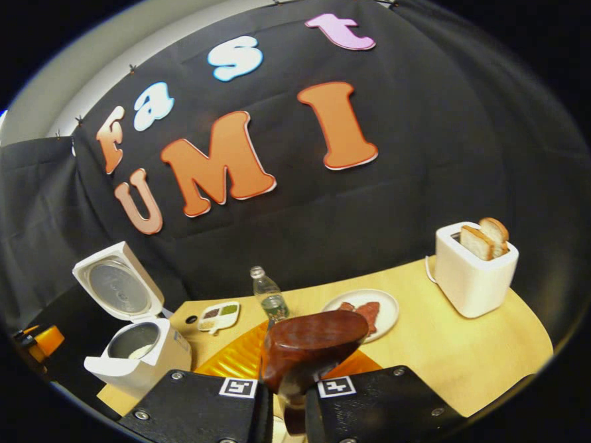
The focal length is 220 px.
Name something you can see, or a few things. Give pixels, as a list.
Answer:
- wooden spoon (311, 347)

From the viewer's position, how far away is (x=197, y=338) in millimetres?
542

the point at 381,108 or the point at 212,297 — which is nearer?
the point at 381,108

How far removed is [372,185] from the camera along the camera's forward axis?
0.587 metres

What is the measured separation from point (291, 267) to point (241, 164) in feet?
1.372

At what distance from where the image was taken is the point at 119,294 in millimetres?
393

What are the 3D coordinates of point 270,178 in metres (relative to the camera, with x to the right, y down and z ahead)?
(-0.075, -0.148, 0.624)

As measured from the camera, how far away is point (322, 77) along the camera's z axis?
499 millimetres

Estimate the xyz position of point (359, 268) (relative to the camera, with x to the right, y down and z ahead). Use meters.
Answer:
(0.218, 0.179, 0.678)

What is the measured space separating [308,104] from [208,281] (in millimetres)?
821

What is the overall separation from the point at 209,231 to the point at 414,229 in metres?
0.697

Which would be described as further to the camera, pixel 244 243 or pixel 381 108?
pixel 244 243

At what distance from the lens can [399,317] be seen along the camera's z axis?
16.00 inches

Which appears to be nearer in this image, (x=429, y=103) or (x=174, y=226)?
(x=429, y=103)

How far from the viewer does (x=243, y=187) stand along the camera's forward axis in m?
0.644

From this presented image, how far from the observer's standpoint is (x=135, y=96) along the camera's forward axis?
546 mm

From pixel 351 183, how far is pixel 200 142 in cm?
50.3

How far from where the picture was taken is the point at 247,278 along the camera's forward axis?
29.95 inches
